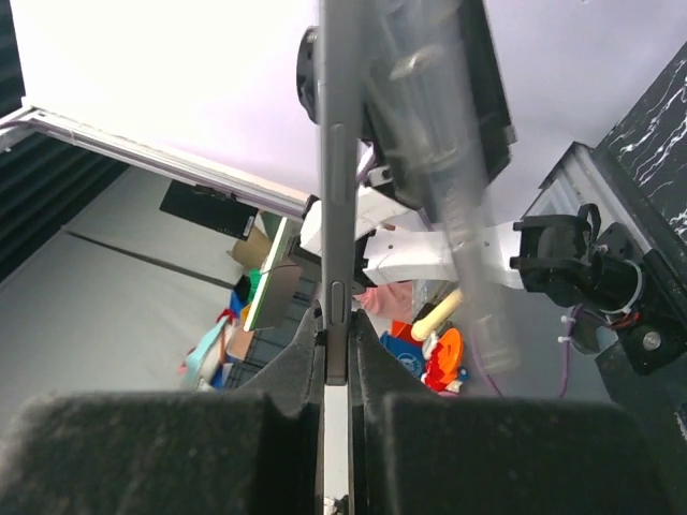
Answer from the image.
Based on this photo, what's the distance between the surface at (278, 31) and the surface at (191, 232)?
It comes to 3.07 m.
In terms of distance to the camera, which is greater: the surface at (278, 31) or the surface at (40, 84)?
The surface at (40, 84), by depth.
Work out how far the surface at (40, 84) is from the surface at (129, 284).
I get 2.56 m.
